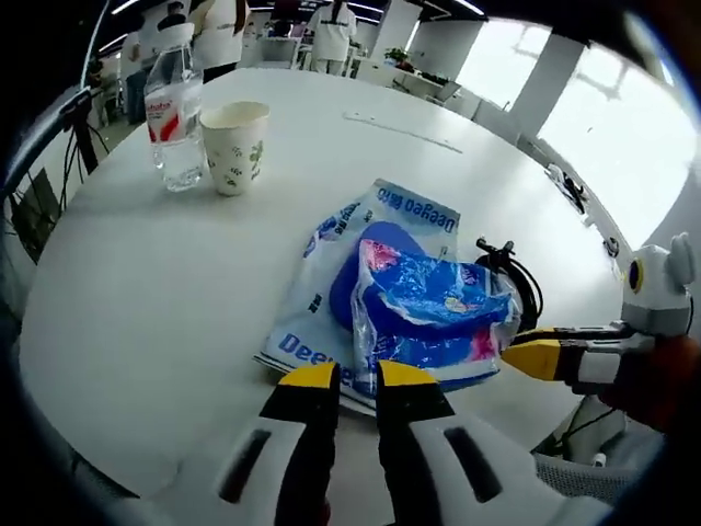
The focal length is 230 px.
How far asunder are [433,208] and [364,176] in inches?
3.88

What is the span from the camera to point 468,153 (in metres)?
0.486

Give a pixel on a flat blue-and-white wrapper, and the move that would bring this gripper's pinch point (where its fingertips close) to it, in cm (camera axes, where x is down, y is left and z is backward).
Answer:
(328, 296), offset (-2.6, 1.8, -3.8)

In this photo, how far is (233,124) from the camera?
0.176 metres

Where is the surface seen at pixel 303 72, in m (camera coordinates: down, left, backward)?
(-0.739, 0.211, -0.666)

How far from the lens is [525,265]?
0.275 meters

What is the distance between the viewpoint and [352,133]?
35.3cm

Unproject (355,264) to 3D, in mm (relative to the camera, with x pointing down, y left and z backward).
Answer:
(2, 2, -177)

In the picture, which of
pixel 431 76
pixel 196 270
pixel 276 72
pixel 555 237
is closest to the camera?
pixel 196 270

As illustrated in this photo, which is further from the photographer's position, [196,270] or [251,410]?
[196,270]

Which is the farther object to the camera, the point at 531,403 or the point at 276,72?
the point at 276,72

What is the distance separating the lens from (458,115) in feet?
2.843

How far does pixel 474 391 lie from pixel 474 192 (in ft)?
1.056

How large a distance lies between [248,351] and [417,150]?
410 millimetres

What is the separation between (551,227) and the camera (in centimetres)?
42.4

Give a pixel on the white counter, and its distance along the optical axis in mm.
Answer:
(164,285), 132 mm

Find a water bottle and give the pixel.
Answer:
(175, 115)

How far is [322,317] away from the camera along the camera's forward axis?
15.0cm

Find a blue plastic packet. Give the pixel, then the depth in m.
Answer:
(433,312), 0.154 m

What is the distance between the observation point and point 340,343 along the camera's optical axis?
0.460 ft

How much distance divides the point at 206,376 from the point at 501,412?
233 mm
